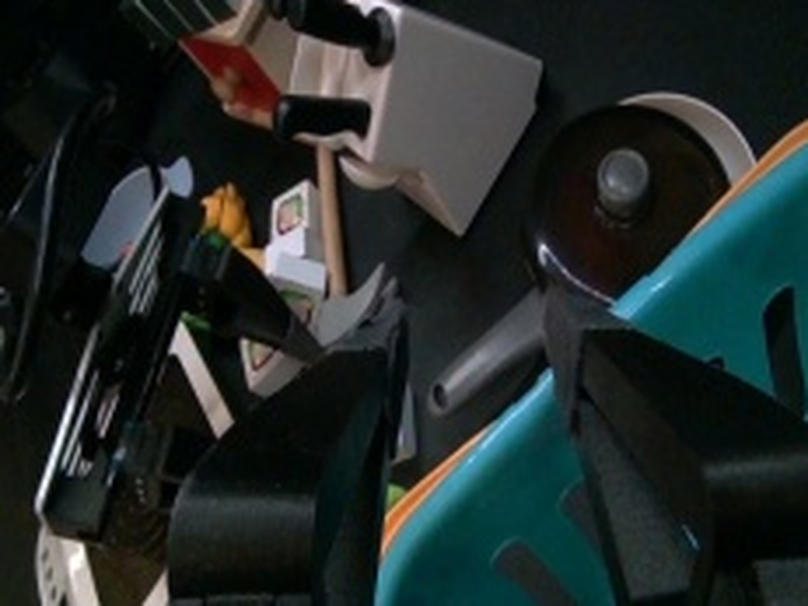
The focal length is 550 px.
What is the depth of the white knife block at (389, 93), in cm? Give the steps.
True size ≈ 15.6 cm
Edges: (299, 48), (508, 153)
Size in pixels = √((508 - 299)² + (153 - 48)²) = 234 px
Distance = focal length × true size / size in pixels = 550 × 15.6 / 234 = 36.7 cm
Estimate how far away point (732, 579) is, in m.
0.070
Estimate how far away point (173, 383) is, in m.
0.438
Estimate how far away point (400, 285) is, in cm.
41.1
